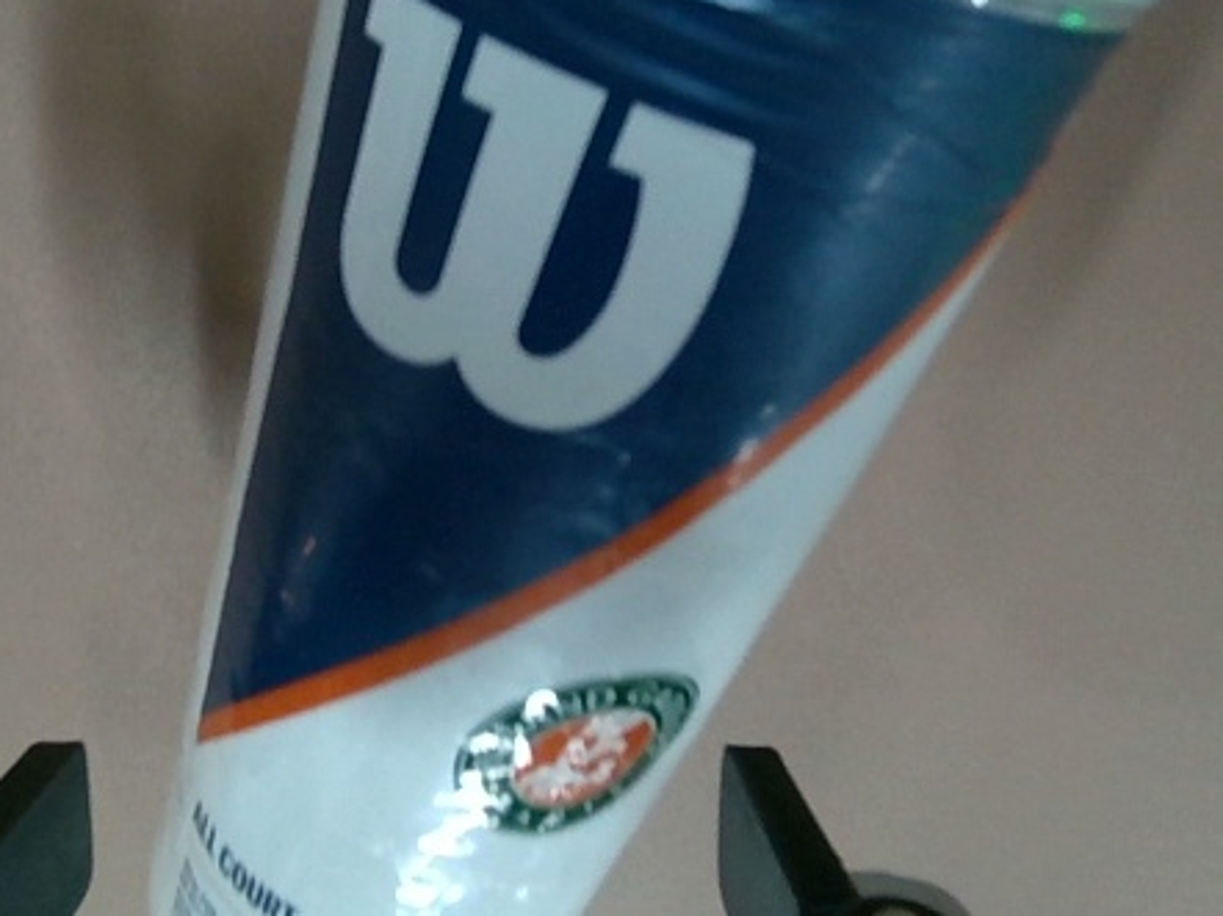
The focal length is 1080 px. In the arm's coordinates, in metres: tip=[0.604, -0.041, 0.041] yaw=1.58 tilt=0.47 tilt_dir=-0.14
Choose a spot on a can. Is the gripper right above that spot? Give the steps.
Can: pixel (693, 84)
Going straight down, the gripper lands at: (403, 807)
Offset right in the image ≈ 0.030 m
Offset up in the image ≈ 0.119 m
Image right, in the arm's axes = (cos(yaw), sin(yaw)) = (cos(1.58), sin(1.58)) = (-0.009, 1.000)
Image up, in the arm's axes = (-sin(yaw), cos(yaw)) = (-1.000, -0.009)
Move = offset right × image right + offset up × image up = 0.030 × (-0.009, 1.000) + 0.119 × (-1.000, -0.009) = (-0.119, 0.029) m
New position = tip + move = (0.604, -0.041) + (-0.119, 0.029) = (0.485, -0.012) m
Distance to move = √((-0.119)² + 0.029²) = 0.122 m
Lined up (within 0.02 m)? 0.122 ≥ 0.02, so no
